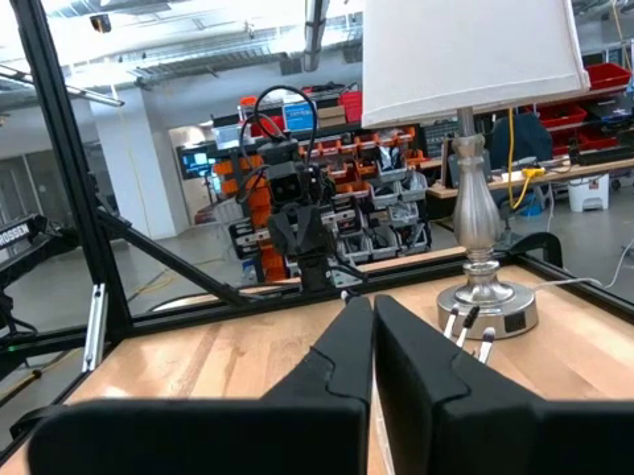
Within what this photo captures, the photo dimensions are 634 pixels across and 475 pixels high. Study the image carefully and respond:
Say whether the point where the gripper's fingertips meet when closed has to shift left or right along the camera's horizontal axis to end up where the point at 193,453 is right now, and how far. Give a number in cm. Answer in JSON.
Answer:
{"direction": "left", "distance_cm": 2.3}

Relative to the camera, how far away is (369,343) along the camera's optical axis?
3.00 inches

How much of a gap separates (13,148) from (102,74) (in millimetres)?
1274

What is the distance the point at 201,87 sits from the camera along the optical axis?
16.586 feet

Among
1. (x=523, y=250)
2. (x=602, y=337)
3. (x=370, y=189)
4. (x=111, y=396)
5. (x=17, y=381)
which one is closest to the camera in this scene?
(x=602, y=337)

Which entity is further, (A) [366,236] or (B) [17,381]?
(B) [17,381]

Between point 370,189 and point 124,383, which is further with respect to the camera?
point 370,189

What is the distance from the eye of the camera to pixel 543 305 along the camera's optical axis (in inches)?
22.73

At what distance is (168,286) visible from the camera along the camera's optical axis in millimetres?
3584

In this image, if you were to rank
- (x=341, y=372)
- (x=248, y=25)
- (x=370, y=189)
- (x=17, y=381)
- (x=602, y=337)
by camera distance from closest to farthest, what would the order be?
1. (x=341, y=372)
2. (x=602, y=337)
3. (x=370, y=189)
4. (x=17, y=381)
5. (x=248, y=25)

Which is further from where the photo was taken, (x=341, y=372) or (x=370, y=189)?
(x=370, y=189)

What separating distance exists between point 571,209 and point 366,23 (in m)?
4.40

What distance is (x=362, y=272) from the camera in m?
0.82

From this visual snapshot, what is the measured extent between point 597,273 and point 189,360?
278.1 cm

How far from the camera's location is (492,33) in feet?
1.38

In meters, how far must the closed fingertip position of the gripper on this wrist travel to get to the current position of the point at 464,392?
0.05

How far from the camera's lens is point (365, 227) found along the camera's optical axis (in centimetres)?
234.9

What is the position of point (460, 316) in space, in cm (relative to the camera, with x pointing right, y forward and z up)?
(18.2, 53.7, -10.0)

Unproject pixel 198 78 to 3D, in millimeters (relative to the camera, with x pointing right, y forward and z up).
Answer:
(-1387, 5036, 1870)

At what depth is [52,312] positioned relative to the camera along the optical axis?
3486 millimetres

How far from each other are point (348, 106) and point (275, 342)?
1.87m

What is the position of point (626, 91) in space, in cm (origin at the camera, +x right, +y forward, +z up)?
(284.0, 381.4, 133.8)

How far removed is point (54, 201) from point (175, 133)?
1.55 m

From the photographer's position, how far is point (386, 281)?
2.503 ft

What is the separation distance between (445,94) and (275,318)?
1.505 ft

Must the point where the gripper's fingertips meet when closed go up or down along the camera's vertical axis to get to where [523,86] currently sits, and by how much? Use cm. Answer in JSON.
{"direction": "up", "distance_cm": 16.8}

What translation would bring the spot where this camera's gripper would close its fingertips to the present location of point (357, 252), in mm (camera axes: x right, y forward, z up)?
(208, 2218, -64)
